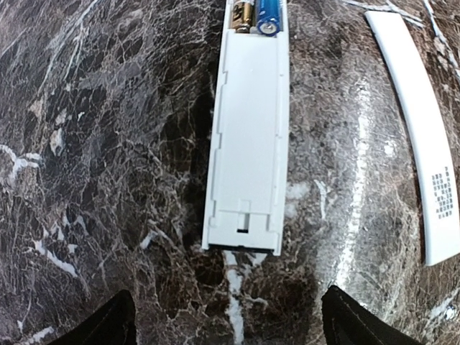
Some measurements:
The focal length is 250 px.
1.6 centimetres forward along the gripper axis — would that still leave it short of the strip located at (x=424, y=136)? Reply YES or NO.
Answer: YES
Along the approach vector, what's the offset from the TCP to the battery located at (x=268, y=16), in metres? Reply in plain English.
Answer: Looking down the gripper's axis, the fingertips are behind the battery located at (x=268, y=16) by 0.046 metres.
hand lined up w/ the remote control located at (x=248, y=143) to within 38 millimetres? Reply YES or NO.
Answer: NO
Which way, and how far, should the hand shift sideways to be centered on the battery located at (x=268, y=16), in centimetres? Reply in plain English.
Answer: The sideways correction needed to align the end effector with the battery located at (x=268, y=16) is 1.6 centimetres right.
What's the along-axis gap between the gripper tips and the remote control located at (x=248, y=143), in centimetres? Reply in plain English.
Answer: Only counting the approach direction, the remote control located at (x=248, y=143) is forward of the fingertip plane by 2.4 centimetres.
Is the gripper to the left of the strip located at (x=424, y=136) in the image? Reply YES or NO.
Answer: YES
